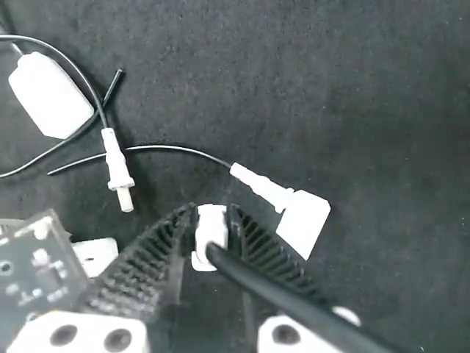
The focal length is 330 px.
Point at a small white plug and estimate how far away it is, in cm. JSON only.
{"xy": [211, 233], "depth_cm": 12.0}
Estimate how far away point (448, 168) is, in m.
0.183
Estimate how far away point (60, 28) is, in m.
0.220
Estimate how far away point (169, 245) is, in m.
0.108
